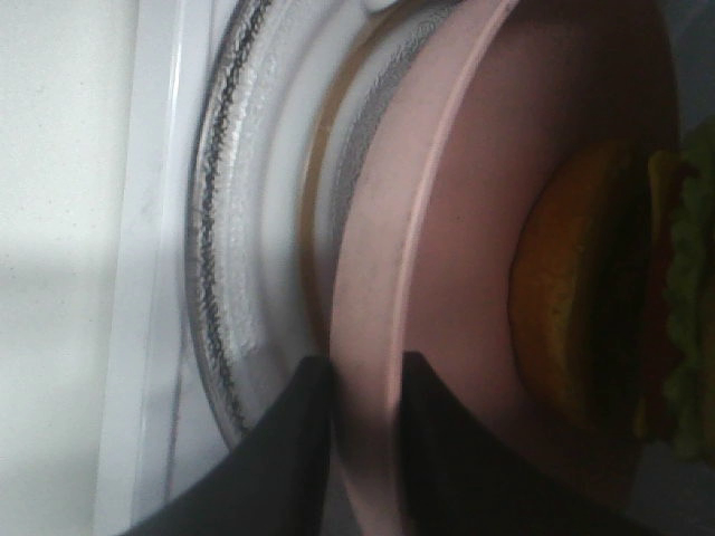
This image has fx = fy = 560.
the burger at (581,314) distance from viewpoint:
17 centimetres.
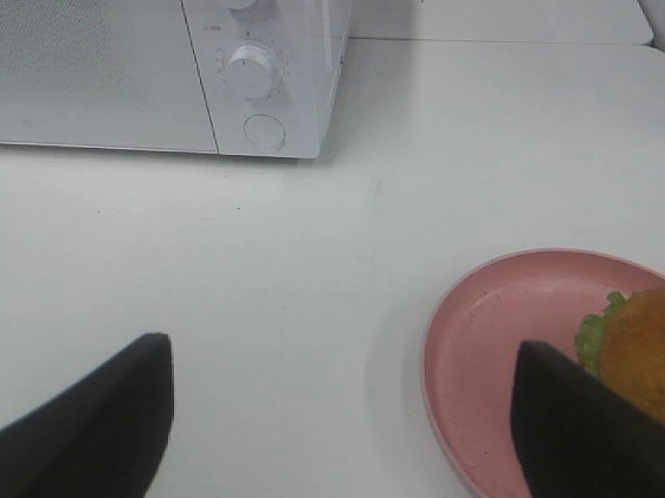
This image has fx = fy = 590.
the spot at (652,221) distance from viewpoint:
46 centimetres.
